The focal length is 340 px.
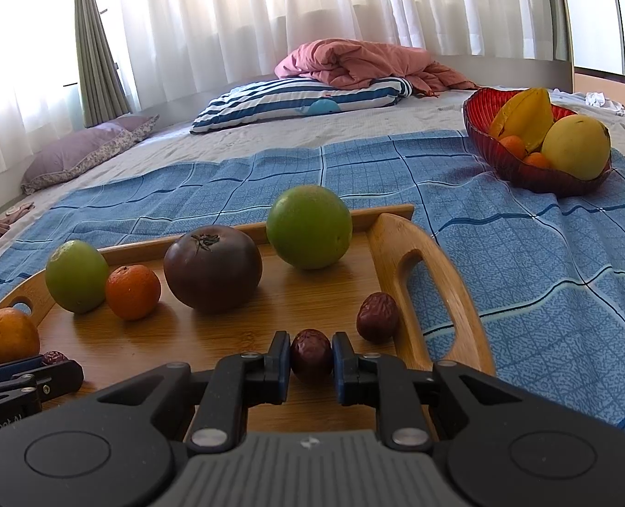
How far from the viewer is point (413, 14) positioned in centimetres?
119.8

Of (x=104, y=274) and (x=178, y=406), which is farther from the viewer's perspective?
(x=104, y=274)

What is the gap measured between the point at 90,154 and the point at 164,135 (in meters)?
0.354

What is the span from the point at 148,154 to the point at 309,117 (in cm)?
51.6

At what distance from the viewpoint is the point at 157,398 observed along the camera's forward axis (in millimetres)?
68

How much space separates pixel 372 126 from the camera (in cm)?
71.9

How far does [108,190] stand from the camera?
551mm

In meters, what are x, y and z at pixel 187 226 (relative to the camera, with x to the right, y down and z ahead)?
(-0.138, -0.030, 0.364)

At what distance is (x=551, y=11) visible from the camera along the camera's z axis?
105.2 cm

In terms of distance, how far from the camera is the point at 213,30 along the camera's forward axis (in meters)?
1.315

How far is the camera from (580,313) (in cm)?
15.9

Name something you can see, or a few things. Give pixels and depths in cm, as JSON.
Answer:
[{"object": "red fruit bowl", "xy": [542, 176], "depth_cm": 30.6}]

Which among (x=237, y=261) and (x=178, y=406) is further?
(x=237, y=261)

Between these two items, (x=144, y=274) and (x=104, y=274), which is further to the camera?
(x=104, y=274)

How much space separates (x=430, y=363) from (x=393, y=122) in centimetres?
69.0

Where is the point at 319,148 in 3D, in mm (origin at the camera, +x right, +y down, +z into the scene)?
(12, -169, 538)

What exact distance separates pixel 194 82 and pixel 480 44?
1.360 meters

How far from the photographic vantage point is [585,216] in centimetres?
24.4
